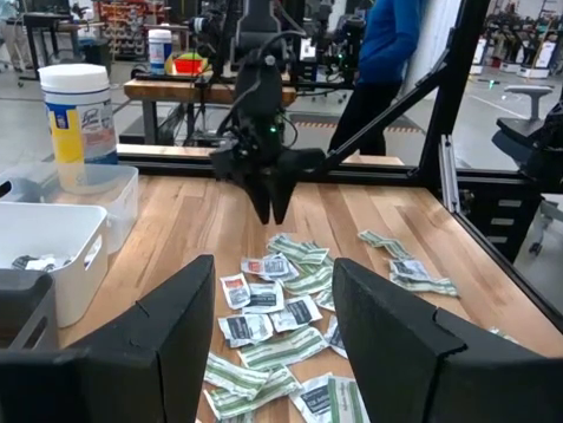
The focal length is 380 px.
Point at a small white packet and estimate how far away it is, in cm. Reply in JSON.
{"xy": [266, 293], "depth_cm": 46.3}
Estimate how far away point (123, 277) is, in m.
0.486
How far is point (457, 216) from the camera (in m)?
0.665
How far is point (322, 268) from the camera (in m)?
0.510
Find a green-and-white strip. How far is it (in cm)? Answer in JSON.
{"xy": [282, 351], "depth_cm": 38.7}
